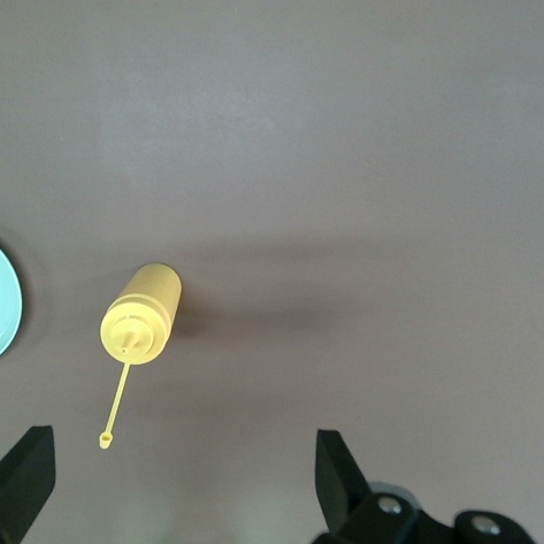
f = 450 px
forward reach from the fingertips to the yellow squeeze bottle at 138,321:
23.5 cm.
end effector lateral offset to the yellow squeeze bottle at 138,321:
5.9 cm left.
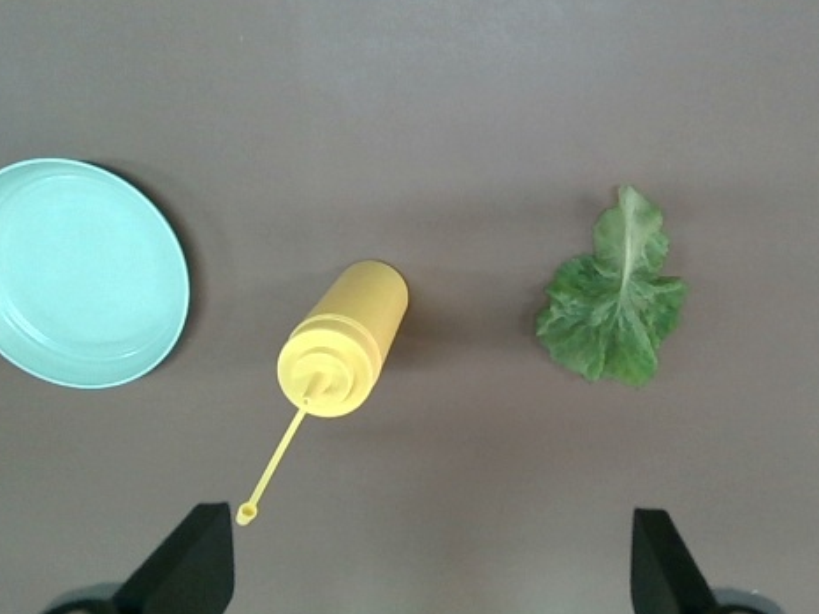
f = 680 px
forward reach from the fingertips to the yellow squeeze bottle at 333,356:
25.2 cm.
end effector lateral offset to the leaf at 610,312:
11.9 cm right.
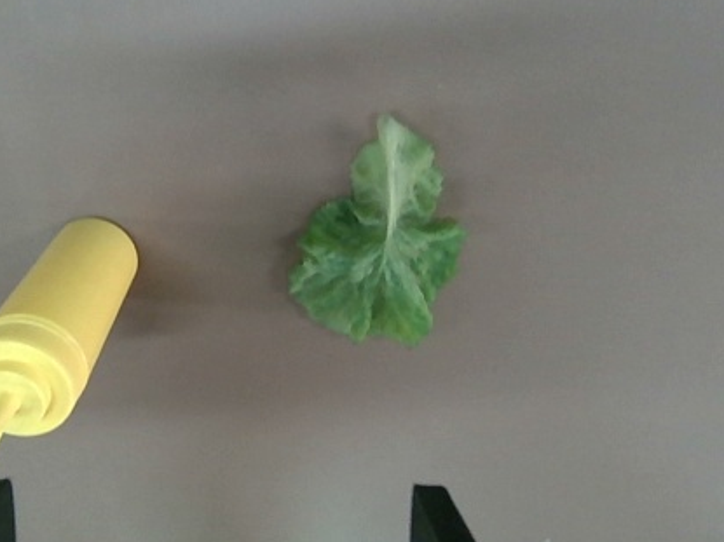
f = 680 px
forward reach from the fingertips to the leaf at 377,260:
31.0 cm.
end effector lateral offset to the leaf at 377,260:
9.3 cm right.
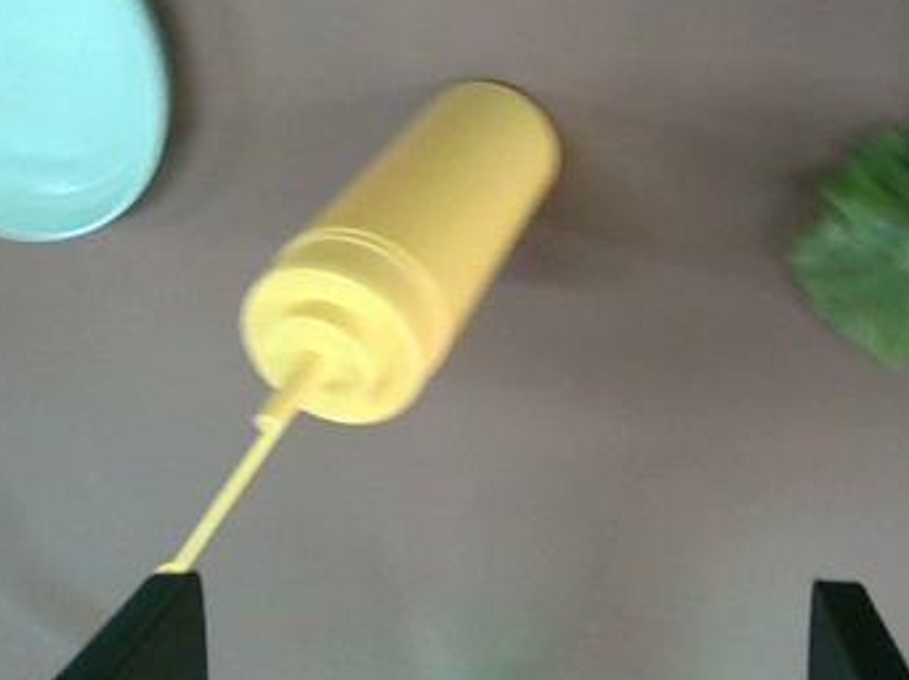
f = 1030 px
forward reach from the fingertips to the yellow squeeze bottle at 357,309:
15.5 cm.
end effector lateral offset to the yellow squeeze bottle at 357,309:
5.8 cm left.
